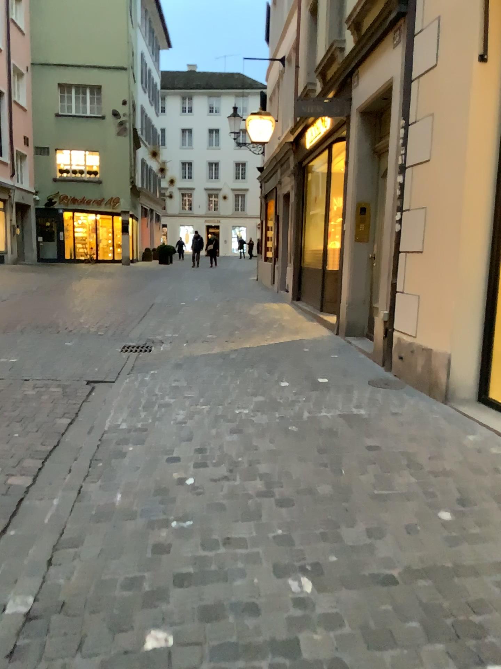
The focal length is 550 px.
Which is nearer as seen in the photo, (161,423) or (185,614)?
(185,614)

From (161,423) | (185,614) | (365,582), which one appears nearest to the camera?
(185,614)

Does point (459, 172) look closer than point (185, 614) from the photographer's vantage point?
No

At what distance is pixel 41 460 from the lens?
317 centimetres

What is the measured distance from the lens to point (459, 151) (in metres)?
4.03

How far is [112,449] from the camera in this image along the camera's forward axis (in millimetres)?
3342

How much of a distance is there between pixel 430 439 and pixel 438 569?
1.48 m

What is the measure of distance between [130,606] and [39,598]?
1.11ft

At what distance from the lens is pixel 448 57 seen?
4.28 m

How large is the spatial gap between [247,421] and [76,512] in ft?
5.18

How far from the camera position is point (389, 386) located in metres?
4.84

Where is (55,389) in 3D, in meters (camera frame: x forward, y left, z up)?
(4.54, 1.60, -0.51)

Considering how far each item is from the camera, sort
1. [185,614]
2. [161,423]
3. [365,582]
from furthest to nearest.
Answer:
[161,423] → [365,582] → [185,614]

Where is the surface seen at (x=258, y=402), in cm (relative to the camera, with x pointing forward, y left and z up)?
(436, -7, -59)

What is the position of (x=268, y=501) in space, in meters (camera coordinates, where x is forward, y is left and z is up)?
(2.70, -0.09, -0.85)

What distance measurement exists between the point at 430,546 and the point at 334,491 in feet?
1.99

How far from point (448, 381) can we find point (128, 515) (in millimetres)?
2805

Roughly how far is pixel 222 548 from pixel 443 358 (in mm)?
2721

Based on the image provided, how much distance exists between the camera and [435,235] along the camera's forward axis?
446 cm

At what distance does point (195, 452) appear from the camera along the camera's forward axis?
333 cm

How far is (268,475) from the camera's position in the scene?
3.00 meters

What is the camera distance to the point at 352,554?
2.24 m

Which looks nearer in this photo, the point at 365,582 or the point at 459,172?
the point at 365,582
